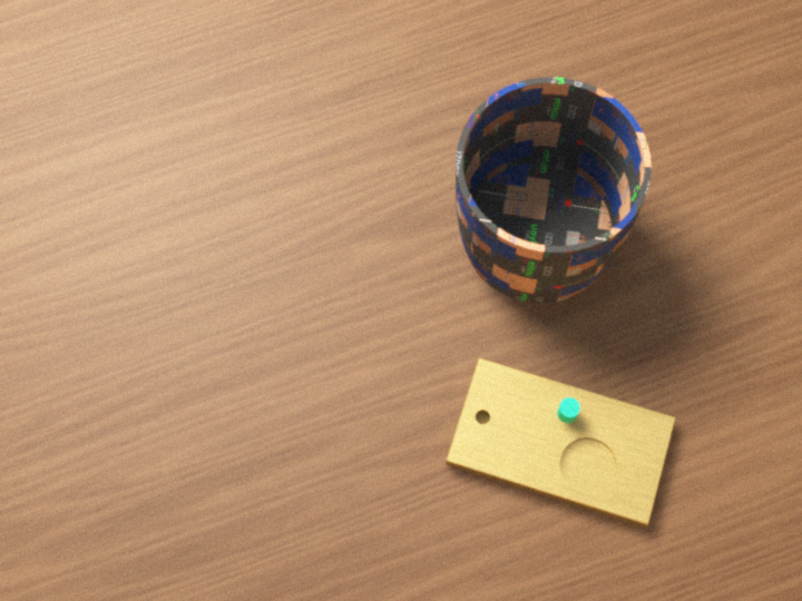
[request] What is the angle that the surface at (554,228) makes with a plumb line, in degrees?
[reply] 90 degrees.
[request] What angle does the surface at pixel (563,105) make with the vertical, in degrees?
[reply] 1 degree.
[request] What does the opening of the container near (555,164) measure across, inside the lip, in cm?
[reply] 9.1cm.
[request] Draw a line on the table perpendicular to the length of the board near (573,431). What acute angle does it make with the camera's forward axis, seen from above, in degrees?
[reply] 18 degrees.
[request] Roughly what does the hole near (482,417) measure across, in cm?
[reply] 0.8cm.
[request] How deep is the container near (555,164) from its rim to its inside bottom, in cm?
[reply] 8.4cm.
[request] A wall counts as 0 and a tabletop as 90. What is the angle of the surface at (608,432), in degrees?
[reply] 90 degrees.
